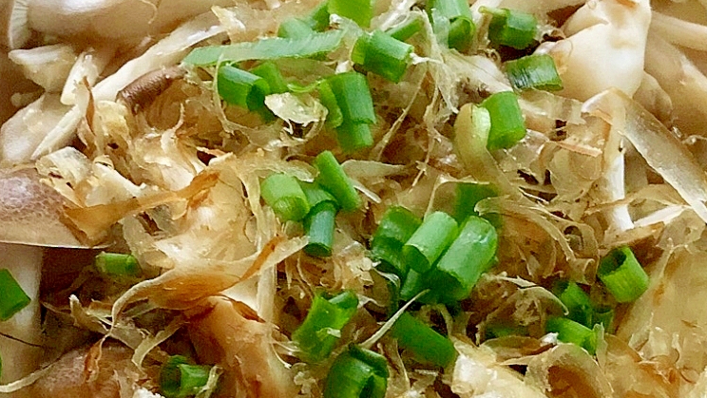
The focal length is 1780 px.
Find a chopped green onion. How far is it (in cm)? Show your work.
Pixel: (265, 48)
Edge pixels: (181, 62), (339, 39)
Apparent size = sqrt((339 - 181)^2 + (62 - 39)^2) = 160 px
True size: about 1.9 cm
Depth = focal length * true size / apparent size = 1780 * 1.9 / 160 = 21.1 cm
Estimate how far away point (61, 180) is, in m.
0.211
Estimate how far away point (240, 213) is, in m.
0.207
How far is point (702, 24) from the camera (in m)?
0.240
